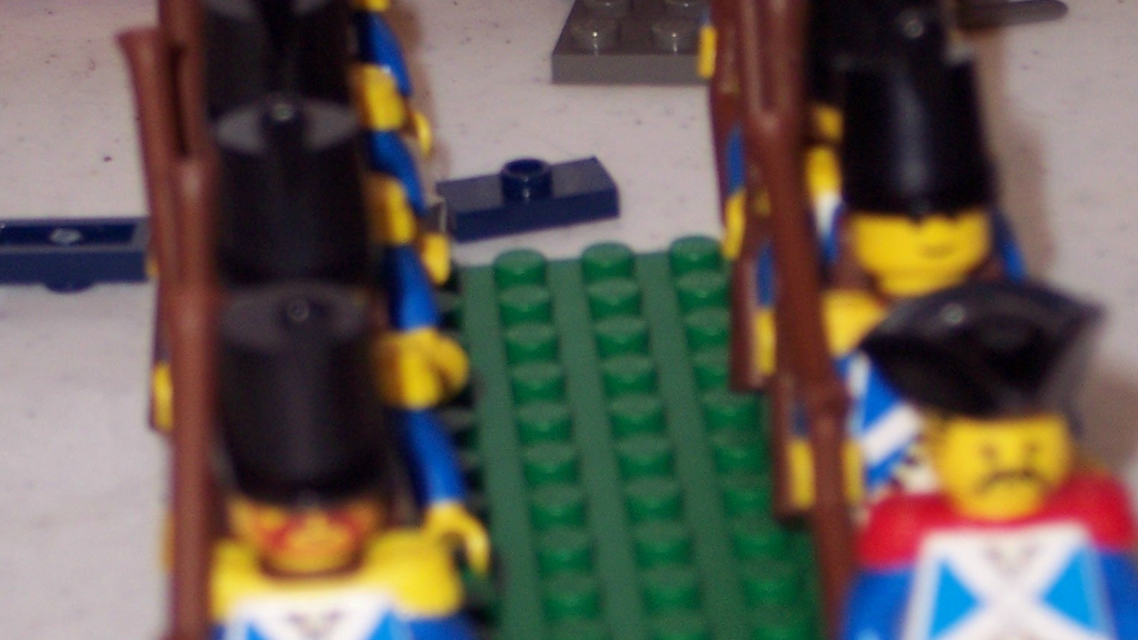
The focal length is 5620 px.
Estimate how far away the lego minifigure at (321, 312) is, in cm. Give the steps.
Edges: (288, 96), (334, 571)
Real size ≈ 3.6 cm
Size in the image = √((334 - 288)² + (571 - 96)²) = 477 px
Distance from the camera = focal length · real size / size in the image = 5620 · 3.6 / 477 = 42.4 cm
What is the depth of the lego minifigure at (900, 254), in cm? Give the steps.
Edges: (944, 53), (906, 492)
Real size ≈ 3.3 cm
Size in the image = √((944 - 906)² + (492 - 53)²) = 441 px
Distance from the camera = focal length · real size / size in the image = 5620 · 3.3 / 441 = 42.1 cm
